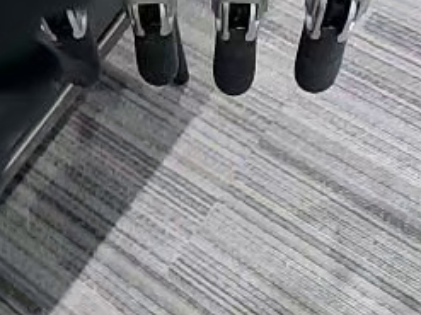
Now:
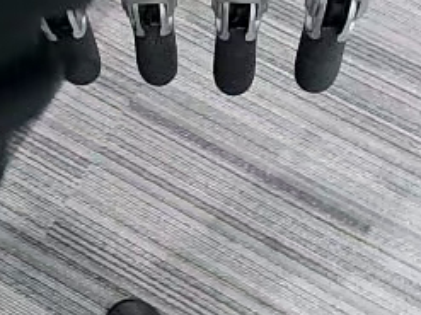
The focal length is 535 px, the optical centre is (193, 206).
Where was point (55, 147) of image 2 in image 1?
[182, 182]
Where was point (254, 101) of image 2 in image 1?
[394, 144]
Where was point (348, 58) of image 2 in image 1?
out of view
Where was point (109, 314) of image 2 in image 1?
out of view
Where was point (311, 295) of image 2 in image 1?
out of view
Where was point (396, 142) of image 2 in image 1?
out of view
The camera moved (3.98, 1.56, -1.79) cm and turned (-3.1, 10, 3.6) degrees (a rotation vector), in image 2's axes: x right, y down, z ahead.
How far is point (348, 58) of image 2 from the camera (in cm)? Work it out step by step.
In image 1: out of view, so can't triangulate
Depth by eye ≈ 68.3 cm
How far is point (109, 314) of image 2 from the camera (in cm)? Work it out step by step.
In image 1: out of view, so can't triangulate
Depth by eye ≈ 59.8 cm
